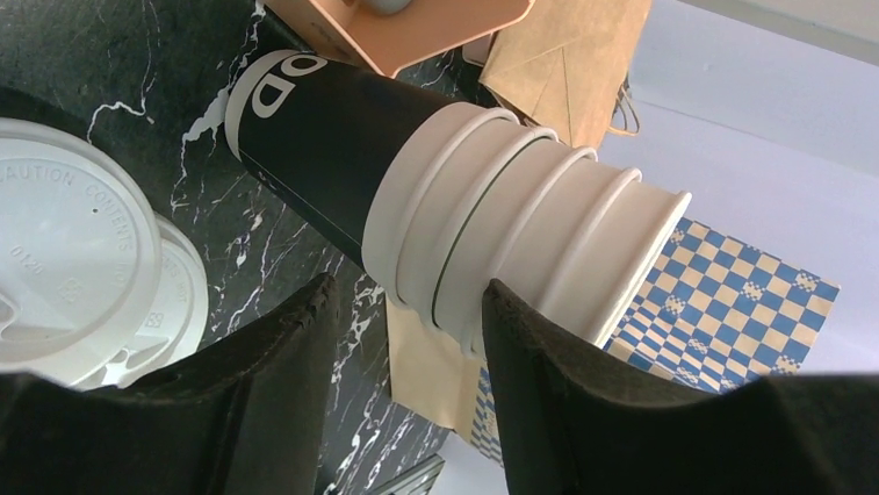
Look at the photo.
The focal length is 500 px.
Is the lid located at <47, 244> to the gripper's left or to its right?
The answer is left.
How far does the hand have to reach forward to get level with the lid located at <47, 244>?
Approx. 0.9 cm.
